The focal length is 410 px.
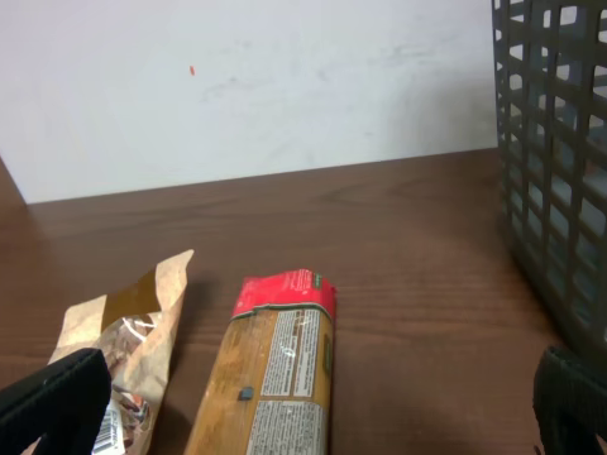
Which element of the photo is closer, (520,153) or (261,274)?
(520,153)

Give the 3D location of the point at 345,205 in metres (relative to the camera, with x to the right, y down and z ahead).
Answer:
(0.054, -0.028, 0.523)

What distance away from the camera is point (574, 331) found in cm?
27.6

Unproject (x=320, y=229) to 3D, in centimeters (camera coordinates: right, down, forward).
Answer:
(2.0, 0.2, 48.4)

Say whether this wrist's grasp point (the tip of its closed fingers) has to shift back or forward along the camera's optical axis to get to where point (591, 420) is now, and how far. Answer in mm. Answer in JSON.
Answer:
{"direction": "back", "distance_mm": 36}

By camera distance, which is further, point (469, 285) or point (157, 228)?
point (157, 228)

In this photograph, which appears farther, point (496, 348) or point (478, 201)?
point (478, 201)

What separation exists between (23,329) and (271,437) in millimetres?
316

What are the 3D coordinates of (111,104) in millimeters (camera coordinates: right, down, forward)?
(-285, -183, 606)

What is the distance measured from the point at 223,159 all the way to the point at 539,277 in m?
0.47

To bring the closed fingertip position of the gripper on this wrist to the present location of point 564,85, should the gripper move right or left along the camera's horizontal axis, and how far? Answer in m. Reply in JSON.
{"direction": "right", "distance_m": 0.141}

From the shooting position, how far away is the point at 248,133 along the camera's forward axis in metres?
0.61

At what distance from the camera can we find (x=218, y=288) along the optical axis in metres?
0.41

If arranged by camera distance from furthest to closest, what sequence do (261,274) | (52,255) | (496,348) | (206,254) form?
(52,255)
(206,254)
(261,274)
(496,348)

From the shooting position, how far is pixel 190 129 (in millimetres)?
618

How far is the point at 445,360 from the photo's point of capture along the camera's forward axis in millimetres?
297

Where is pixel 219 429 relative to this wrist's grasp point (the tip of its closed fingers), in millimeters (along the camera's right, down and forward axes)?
(-50, 89, 153)

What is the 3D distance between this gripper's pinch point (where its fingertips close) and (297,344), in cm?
19.9

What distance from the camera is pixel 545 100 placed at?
265 mm

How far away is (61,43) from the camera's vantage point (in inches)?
22.19

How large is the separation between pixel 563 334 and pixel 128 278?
1.373 feet

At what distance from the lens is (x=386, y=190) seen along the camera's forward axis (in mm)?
539

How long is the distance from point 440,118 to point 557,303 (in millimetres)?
355

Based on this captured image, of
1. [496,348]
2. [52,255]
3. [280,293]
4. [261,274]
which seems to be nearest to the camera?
[496,348]

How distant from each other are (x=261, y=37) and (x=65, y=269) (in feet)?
1.27

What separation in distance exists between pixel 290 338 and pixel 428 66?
1.400 feet

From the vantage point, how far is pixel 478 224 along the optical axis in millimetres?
439
